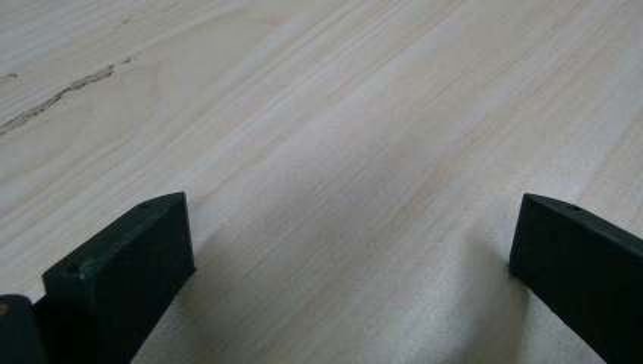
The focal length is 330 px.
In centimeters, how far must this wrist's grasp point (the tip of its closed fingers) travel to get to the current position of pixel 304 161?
2.1

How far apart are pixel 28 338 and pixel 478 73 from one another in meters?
0.151

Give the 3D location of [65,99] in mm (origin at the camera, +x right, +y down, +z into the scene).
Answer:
(-98, -32, 125)

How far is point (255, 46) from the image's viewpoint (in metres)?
0.139

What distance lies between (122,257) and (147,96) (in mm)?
86

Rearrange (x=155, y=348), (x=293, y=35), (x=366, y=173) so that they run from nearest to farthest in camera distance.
(x=155, y=348) < (x=366, y=173) < (x=293, y=35)

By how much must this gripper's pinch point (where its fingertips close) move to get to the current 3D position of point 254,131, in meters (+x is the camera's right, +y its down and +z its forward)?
(-0.034, -0.026, 0.006)

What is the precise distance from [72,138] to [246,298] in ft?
0.286

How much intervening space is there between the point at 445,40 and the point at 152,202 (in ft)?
0.429

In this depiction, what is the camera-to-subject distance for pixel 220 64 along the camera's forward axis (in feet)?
0.439

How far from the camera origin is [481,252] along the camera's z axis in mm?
100

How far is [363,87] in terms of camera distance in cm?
12.9

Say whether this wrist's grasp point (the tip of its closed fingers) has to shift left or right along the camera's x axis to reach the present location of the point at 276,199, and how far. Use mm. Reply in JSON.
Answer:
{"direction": "left", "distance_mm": 24}

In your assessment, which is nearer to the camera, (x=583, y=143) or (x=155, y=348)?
(x=155, y=348)

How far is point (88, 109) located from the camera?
0.123 metres

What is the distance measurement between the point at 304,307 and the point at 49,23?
164 mm

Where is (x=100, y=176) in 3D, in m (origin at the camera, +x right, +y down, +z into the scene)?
(-0.075, -0.002, 0.110)

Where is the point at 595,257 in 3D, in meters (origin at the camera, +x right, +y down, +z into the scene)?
(0.052, 0.014, 0.062)

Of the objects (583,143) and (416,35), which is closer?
(583,143)

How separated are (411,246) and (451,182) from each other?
0.027 metres

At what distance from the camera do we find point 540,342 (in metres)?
0.089

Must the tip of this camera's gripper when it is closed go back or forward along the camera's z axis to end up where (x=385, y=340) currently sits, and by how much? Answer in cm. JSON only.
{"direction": "back", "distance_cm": 2.4}

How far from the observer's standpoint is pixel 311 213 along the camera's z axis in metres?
0.105

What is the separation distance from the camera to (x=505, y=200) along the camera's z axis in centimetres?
10.8

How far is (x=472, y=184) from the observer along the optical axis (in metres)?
0.110

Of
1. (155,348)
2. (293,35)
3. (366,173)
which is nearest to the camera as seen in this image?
(155,348)

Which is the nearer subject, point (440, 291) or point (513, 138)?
point (440, 291)
